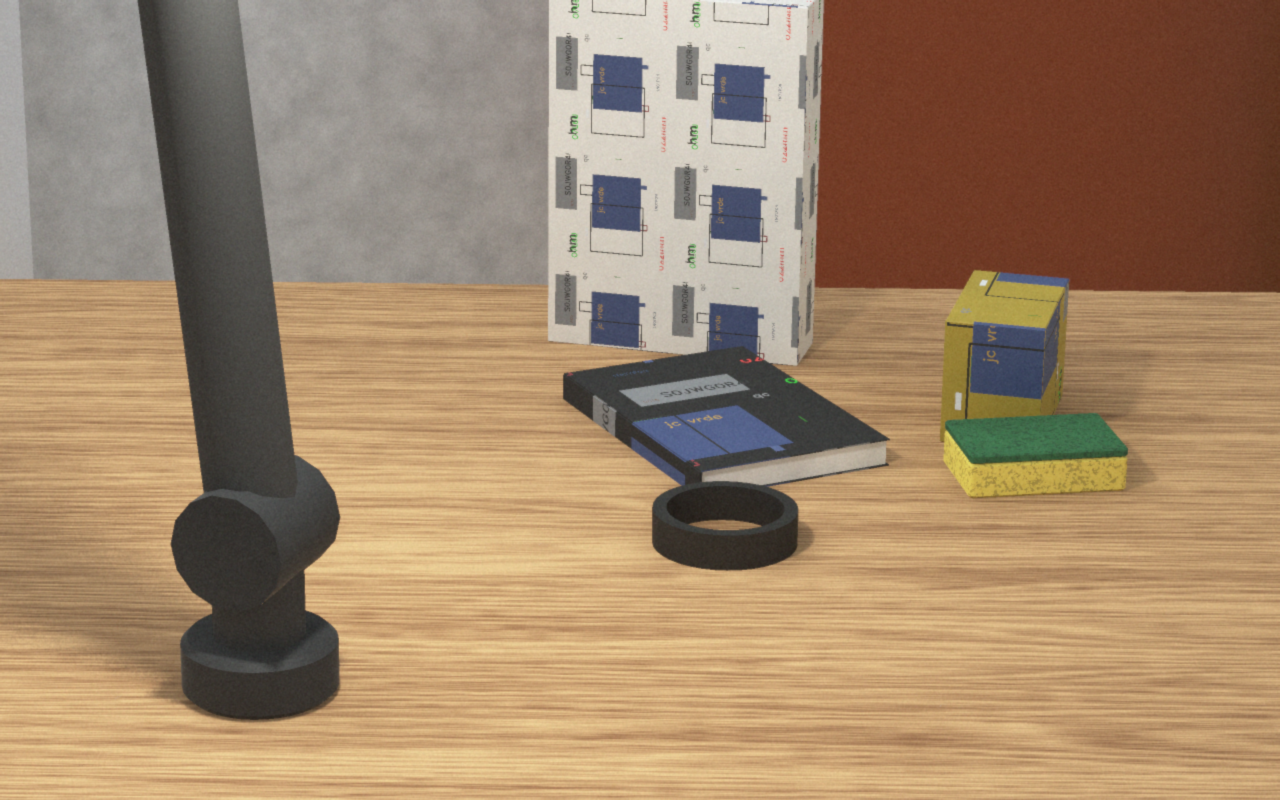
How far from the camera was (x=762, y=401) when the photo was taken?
230.4 cm

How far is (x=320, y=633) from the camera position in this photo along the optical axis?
6.177ft

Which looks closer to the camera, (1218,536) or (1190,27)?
(1218,536)

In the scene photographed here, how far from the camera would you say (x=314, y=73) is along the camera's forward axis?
4.875 m

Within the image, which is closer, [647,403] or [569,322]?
[647,403]

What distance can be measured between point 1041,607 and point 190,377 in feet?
1.814

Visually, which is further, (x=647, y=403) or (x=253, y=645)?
(x=647, y=403)

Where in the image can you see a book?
(724,419)

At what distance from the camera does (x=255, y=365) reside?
1.807m

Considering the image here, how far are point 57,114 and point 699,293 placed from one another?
2.570m

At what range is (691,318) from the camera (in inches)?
96.19

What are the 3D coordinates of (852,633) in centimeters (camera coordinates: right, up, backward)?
(12.8, -14.1, -197.8)

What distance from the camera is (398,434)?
2289 millimetres

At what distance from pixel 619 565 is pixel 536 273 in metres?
2.997

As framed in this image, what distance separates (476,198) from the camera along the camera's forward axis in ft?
16.375

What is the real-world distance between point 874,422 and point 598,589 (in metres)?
0.360

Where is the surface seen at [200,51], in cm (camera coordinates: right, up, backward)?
(-23.5, 18.6, -175.0)

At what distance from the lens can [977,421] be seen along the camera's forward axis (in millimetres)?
2238
